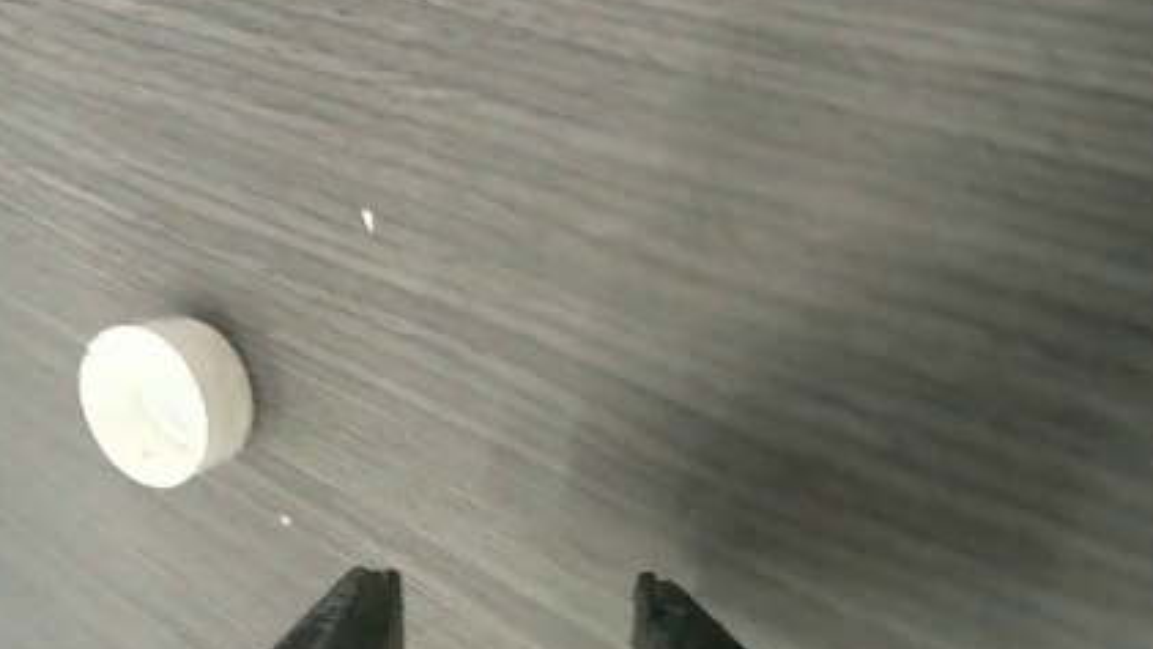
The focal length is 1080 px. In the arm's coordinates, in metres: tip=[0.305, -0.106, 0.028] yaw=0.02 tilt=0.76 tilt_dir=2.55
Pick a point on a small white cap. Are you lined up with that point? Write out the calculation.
Small white cap: pixel (168, 403)
Spot straight below the gripper: (599, 543)
Error right in the picture ≈ -0.089 m
Error up in the picture ≈ 0.004 m
Picture right, in the arm's axes = (cos(yaw), sin(yaw)) = (cos(0.02), sin(0.02)) = (1.000, 0.020)
Picture up, in the arm's axes = (-sin(yaw), cos(yaw)) = (-0.020, 1.000)
Move = error right × picture right + error up × picture up = -0.089 × (1.000, 0.020) + 0.004 × (-0.020, 1.000) = (-0.089, 0.002) m
New position = tip + move = (0.305, -0.106) + (-0.089, 0.002) = (0.216, -0.104) m
Length of the move = √((-0.089)² + 0.002²) = 0.089 m
Lined up (within 0.02 m)? 0.089 ≥ 0.02, so no
